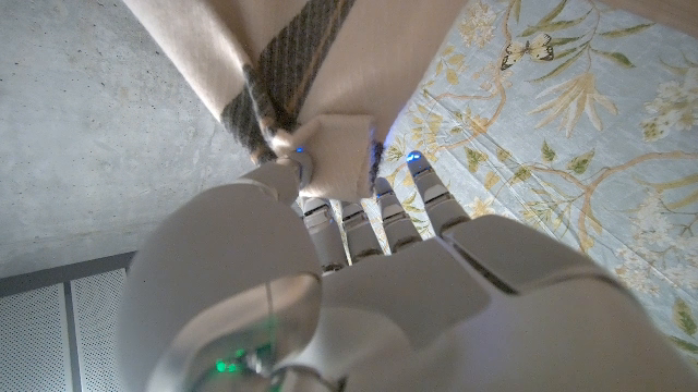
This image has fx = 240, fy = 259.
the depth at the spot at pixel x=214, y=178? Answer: 127.5 cm
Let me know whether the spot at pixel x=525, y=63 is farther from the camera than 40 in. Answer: No
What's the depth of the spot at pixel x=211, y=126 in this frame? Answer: 108.2 cm
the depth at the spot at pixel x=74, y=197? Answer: 93.7 cm
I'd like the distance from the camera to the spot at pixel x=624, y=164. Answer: 40.2 cm
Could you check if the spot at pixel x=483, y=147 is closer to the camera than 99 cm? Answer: Yes
